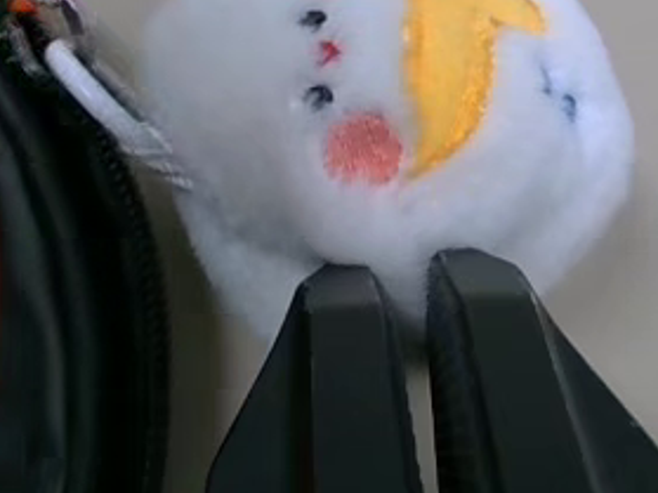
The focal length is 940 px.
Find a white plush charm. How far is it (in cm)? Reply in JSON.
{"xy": [383, 121], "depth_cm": 9.5}
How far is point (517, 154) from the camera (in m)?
0.098
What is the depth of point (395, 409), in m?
0.069
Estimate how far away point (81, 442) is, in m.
0.107
